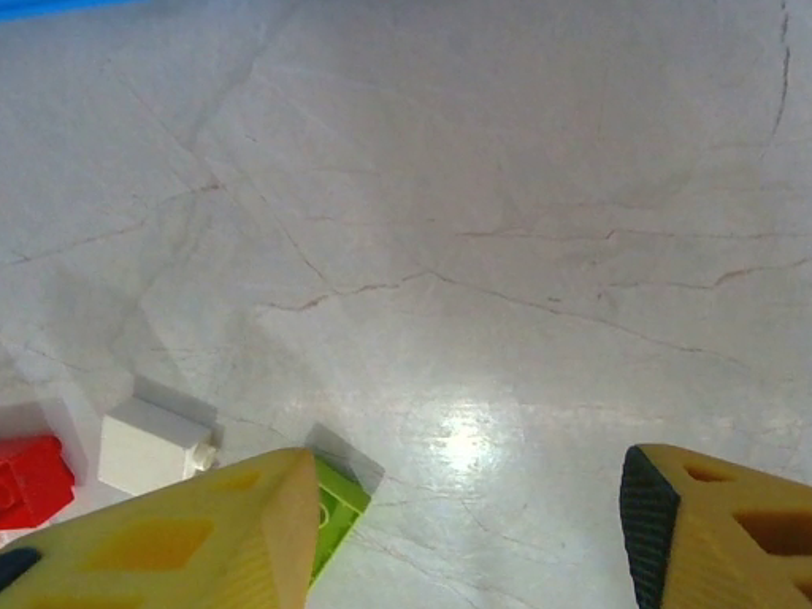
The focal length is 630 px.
To bring the red lego at (15,481) and the gripper together by moving only the gripper, which way should it go in the camera view: left or right? Answer: Left.
Would nudging the red lego at (15,481) rightward in the camera's view give it more room from the white lego at (156,449)? Answer: No.
Would panning the wrist camera slightly left bring the white lego at (156,449) nearer the image centre? Answer: Yes.
